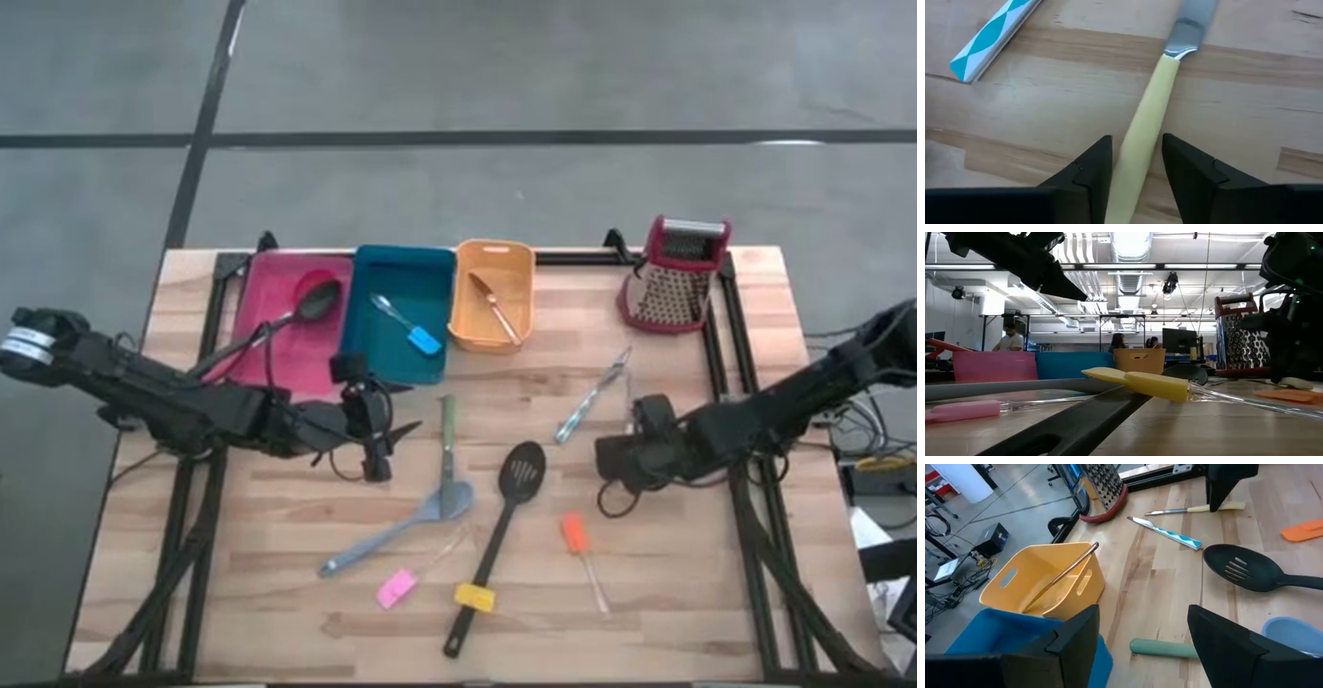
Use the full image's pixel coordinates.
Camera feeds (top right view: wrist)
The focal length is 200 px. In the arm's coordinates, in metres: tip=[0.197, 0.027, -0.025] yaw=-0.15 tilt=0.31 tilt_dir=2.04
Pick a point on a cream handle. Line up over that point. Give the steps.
Cream handle: at (1133, 156)
Going straight down, the gripper lands at: (1142, 144)
Gap right in the picture ≈ -0.002 m
Gap up in the picture ≈ 0.002 m
Picture right, in the arm's axes = (cos(yaw), sin(yaw)) = (cos(-0.15), sin(-0.15)) = (0.989, -0.149)
Picture up, in the arm's axes = (-sin(yaw), cos(yaw)) = (0.149, 0.989)
Move = gap right · picture right + gap up · picture up = -0.002 · (0.989, -0.149) + 0.002 · (0.149, 0.989) = (-0.002, 0.002) m
Goal = tip + move = (0.197, 0.027) + (-0.002, 0.002) = (0.195, 0.029) m
Length of the move = √((-0.002)² + 0.002²) = 0.003 m
Lined up already (within 0.02 m)? 0.003 < 0.02, so yes
